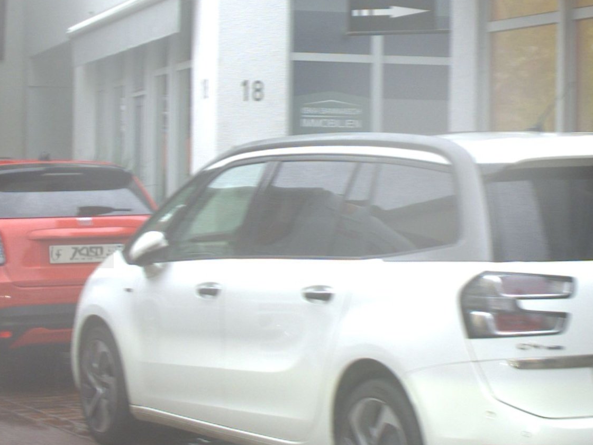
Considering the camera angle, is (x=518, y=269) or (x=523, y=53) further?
(x=523, y=53)

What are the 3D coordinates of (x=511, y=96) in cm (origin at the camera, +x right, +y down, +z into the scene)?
(160, -94, 1360)

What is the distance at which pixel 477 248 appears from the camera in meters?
6.92

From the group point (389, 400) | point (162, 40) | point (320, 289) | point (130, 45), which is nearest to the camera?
point (389, 400)

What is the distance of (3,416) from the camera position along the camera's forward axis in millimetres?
10780

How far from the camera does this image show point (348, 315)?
7529 millimetres

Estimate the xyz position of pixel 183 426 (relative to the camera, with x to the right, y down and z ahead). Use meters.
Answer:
(-0.56, 1.01, 9.03)

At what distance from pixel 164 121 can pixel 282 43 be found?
10.5ft

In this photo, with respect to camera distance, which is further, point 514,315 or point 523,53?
point 523,53

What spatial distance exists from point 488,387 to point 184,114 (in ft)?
41.8

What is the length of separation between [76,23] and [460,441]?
19580 millimetres

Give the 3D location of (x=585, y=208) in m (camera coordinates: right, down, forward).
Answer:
(1.08, -0.05, 6.85)

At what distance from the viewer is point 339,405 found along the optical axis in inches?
298

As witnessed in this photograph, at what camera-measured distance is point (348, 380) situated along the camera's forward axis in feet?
24.7

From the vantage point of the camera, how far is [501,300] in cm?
680

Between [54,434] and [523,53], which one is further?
[523,53]

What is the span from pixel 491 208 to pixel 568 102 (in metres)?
7.14

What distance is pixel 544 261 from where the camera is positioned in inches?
271

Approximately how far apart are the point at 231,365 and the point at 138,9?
1223 centimetres

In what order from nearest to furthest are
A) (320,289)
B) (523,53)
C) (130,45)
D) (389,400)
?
(389,400), (320,289), (523,53), (130,45)

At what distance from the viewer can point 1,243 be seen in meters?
11.9

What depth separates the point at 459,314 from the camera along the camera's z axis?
6.92 m

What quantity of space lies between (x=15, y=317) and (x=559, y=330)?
18.3 ft
